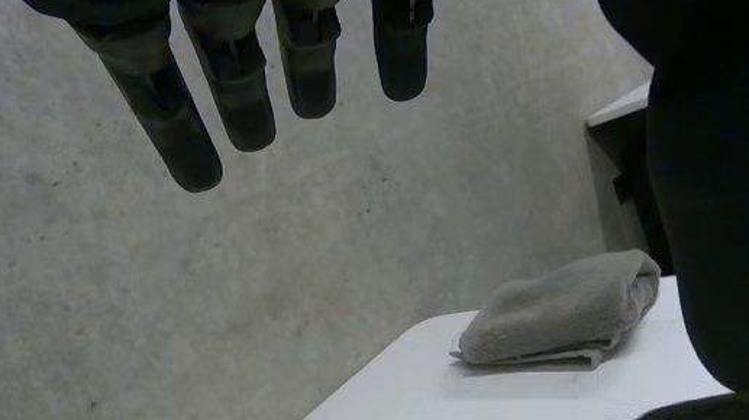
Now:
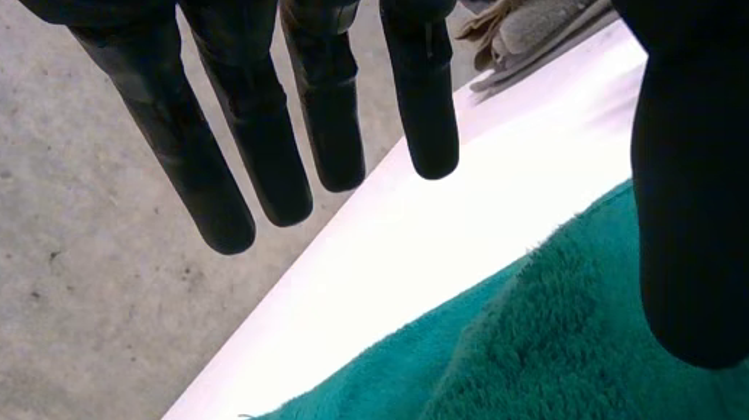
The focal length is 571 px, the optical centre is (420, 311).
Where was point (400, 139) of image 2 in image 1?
[398, 337]
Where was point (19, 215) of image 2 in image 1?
[78, 367]
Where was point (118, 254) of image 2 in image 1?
[143, 410]
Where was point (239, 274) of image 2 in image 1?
out of view
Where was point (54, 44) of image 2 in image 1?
[150, 228]
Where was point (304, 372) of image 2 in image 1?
out of view
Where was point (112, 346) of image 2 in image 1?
out of view
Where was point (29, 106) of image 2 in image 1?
[115, 277]
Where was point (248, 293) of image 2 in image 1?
out of view
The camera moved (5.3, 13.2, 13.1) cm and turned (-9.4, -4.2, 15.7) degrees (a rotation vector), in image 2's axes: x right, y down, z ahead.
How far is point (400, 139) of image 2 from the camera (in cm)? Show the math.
Same point in image 1: (398, 337)
Lens distortion: small
Without the rotation = (398, 337) rotated by (9.4, 4.2, -15.7) degrees = (435, 243)
Shift in y = 243 − 139 = 104 px
Pixels from centre = 243 − 311 = -68 px
Depth = (focal length × move down − pixels from centre × move ahead) ÷ shift = (571 × 13.2 − (-68) × 13.1) ÷ 104 = (7537.2 − (-890.8)) ÷ 104 = 8428 ÷ 104 = 81.0 cm
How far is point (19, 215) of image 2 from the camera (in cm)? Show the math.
Same point in image 1: (78, 367)
Lens distortion: small
Without the rotation = (78, 367) rotated by (9.4, 4.2, -15.7) degrees = (150, 354)
Shift in y = 354 − 215 = 139 px
Pixels from centre = 354 − 311 = 43 px
Depth = (focal length × move down − pixels from centre × move ahead) ÷ shift = (571 × 13.2 − 43 × 13.1) ÷ 139 = (7537.2 − 563.3) ÷ 139 = 6973.9 ÷ 139 = 50.2 cm
